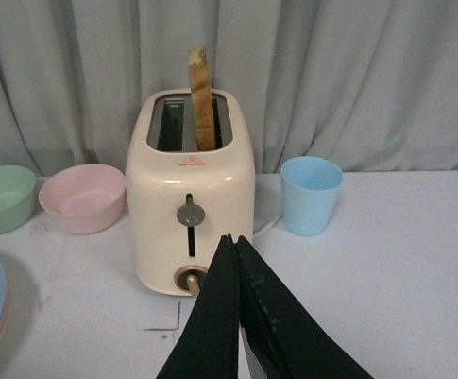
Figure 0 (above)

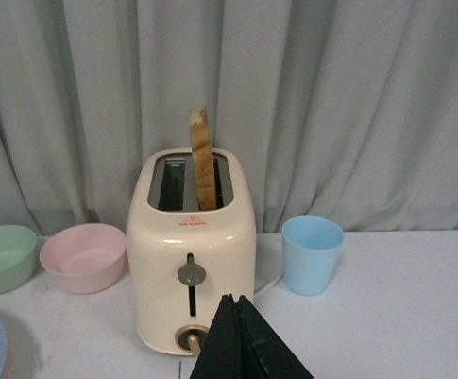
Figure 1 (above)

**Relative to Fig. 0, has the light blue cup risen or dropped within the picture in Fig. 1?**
Dropped

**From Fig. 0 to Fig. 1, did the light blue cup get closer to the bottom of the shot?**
Yes

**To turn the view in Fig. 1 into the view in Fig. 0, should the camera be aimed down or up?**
Down

